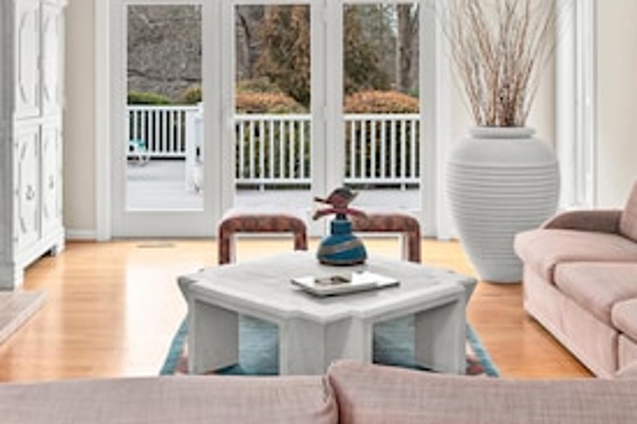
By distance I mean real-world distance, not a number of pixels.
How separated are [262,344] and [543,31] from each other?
12.3ft

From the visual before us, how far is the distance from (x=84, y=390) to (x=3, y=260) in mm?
3994

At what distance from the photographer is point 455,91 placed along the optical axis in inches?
274

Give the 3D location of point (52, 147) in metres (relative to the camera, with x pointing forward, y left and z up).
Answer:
(6.29, 1.88, 0.46)

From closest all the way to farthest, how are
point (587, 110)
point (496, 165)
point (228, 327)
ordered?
point (228, 327) → point (496, 165) → point (587, 110)

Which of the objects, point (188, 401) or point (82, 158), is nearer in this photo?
point (188, 401)

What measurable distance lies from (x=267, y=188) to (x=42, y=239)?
1.82 meters

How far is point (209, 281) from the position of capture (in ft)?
12.3

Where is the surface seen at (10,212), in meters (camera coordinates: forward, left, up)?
(5.33, 1.84, 0.00)

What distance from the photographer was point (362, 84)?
6976 mm

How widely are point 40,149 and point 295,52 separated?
2.09 meters

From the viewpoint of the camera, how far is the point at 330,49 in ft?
22.7

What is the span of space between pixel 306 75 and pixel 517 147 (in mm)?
2018

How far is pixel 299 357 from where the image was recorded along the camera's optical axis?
3433 mm

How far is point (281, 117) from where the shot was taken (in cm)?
699

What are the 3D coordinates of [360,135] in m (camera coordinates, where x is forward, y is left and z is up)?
(7.05, -0.32, 0.60)

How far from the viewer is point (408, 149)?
708 centimetres

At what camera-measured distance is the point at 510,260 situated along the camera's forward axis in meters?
5.65

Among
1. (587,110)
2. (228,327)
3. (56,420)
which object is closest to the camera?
(56,420)

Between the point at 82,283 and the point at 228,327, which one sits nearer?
the point at 228,327

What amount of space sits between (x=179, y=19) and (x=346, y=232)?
347cm

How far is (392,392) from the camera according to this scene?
1.66 metres

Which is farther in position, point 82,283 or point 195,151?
point 195,151
